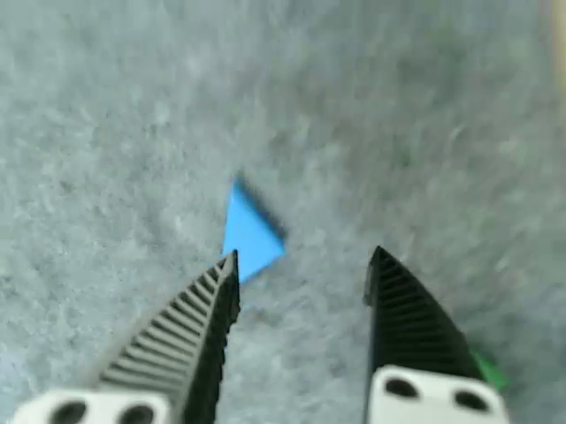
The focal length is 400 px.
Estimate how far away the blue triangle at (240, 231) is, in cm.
16.2
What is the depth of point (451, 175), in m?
0.156
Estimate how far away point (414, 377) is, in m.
0.075
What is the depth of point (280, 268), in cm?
16.5
